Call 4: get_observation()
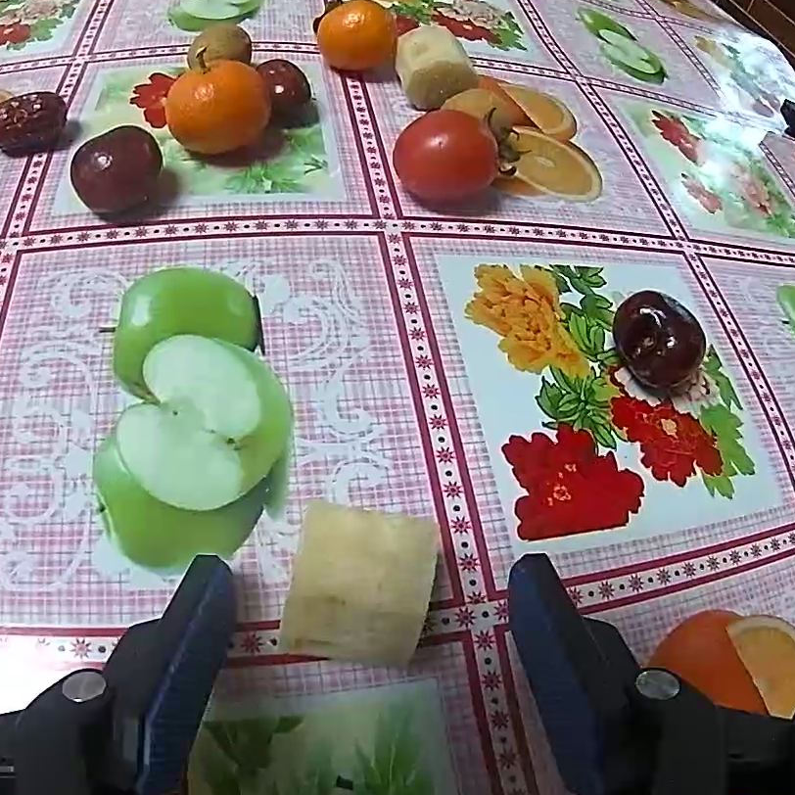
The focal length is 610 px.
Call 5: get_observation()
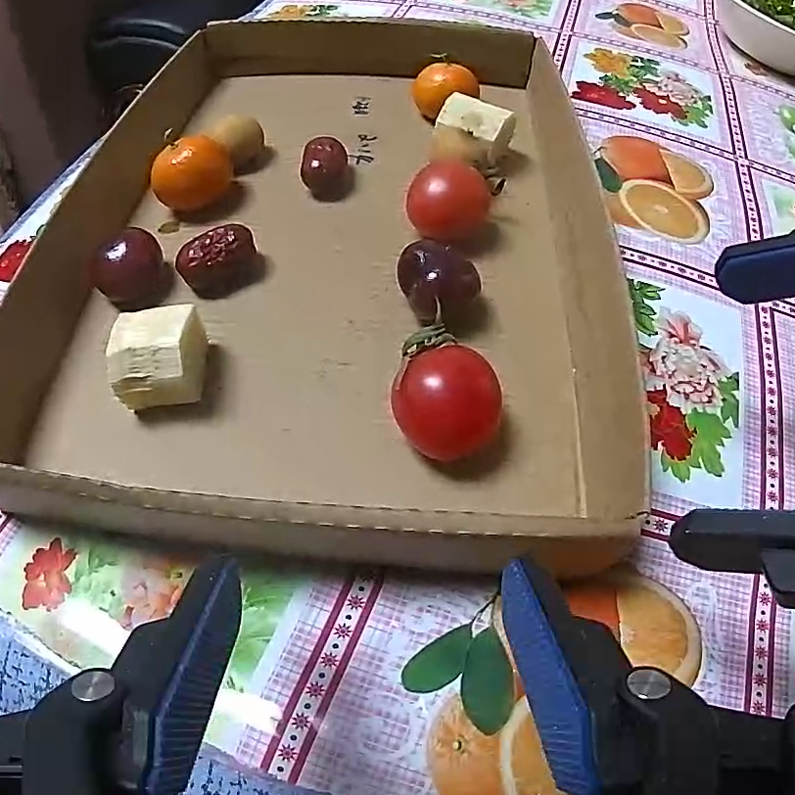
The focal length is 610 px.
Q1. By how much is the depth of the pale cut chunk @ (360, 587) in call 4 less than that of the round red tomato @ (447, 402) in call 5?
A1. 6.1 centimetres

